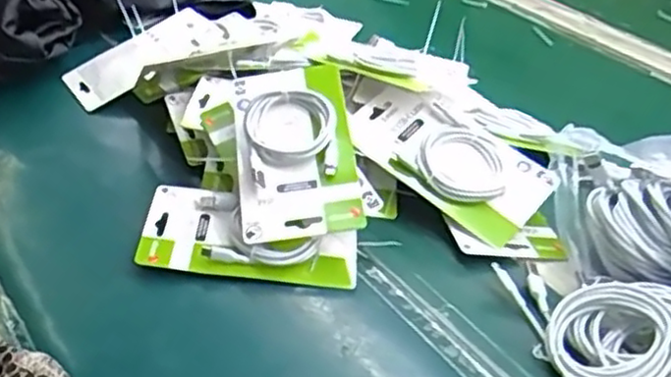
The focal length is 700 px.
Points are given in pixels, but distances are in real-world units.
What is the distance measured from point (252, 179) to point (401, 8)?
0.81m

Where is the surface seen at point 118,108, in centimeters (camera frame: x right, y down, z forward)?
(-24.4, -9.0, 77.4)

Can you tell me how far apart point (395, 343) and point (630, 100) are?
0.64m

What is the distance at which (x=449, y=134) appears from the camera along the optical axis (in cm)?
66.4

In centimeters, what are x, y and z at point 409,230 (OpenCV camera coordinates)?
(6.3, 3.7, 62.8)

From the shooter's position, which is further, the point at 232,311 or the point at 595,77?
the point at 595,77

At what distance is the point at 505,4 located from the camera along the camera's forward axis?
1148mm

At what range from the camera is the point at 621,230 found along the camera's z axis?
585 mm

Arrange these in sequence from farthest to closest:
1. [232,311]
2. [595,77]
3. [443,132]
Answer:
[595,77], [443,132], [232,311]

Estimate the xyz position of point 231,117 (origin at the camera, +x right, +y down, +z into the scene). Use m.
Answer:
(-0.098, -0.066, 0.656)

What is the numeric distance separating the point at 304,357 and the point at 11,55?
50.8cm

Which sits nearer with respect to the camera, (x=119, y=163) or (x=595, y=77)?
(x=119, y=163)

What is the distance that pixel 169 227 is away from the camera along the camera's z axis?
0.60 metres

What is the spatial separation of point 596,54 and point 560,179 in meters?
0.44

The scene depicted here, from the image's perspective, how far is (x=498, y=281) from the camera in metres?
0.58

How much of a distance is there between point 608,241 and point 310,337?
255mm

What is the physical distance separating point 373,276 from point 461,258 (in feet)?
0.25

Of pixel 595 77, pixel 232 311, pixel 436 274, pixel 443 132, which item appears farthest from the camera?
pixel 595 77

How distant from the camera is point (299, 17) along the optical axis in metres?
1.00

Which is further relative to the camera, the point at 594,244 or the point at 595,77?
the point at 595,77

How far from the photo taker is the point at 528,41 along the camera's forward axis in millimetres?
1079

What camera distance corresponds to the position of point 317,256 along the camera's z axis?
0.59 metres

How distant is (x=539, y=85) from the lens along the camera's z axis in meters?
1.08
